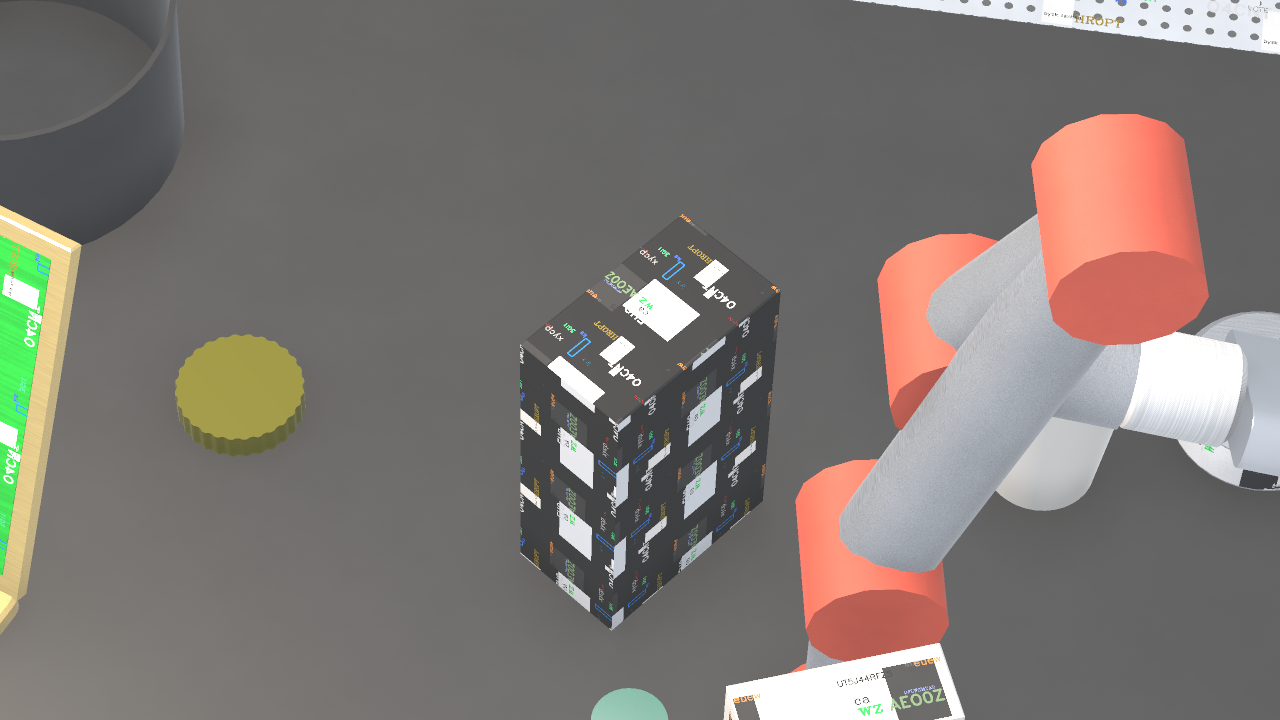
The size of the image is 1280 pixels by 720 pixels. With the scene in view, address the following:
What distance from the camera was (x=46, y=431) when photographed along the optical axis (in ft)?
5.915

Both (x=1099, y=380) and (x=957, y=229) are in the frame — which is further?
(x=957, y=229)

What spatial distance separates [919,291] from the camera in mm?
1616

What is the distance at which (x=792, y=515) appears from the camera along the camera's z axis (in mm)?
1904

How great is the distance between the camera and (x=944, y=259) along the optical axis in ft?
5.314

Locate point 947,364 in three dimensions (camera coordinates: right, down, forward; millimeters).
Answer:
(120, 2, 1591)

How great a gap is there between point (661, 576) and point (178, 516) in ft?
0.748

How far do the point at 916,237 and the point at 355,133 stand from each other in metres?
0.284

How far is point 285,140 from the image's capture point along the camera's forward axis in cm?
202.7

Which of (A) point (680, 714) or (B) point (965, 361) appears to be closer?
(B) point (965, 361)

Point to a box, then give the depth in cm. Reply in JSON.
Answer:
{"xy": [646, 419], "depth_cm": 174.8}

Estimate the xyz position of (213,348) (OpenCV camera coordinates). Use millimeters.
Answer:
(-203, -5, 1935)

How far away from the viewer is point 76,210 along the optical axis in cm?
196.2

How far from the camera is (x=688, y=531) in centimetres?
186.1

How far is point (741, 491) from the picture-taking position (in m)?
1.880

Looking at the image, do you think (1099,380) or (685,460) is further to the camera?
(685,460)

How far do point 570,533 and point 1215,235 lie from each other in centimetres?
38.5

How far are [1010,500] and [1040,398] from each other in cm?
35.4
